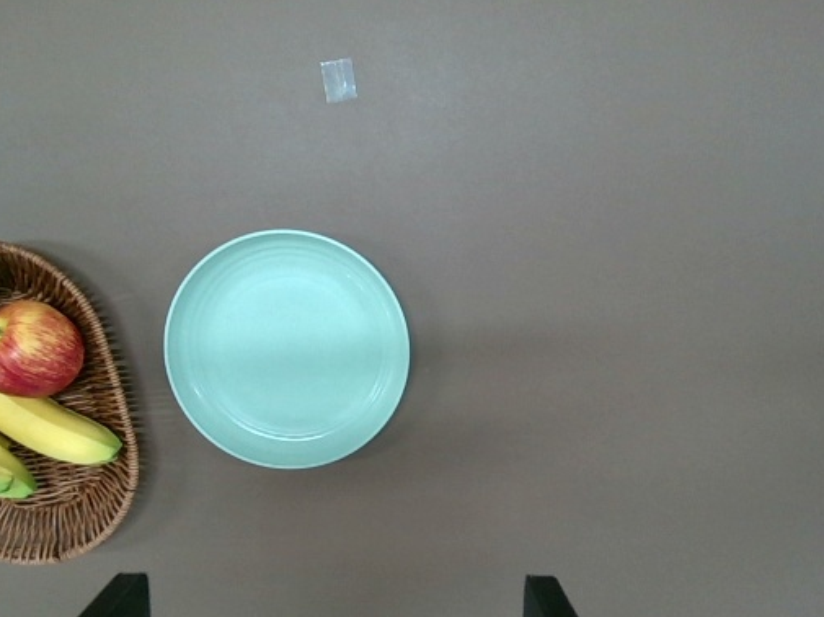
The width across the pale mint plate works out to 0.196 metres.
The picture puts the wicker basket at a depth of 0.553 metres.
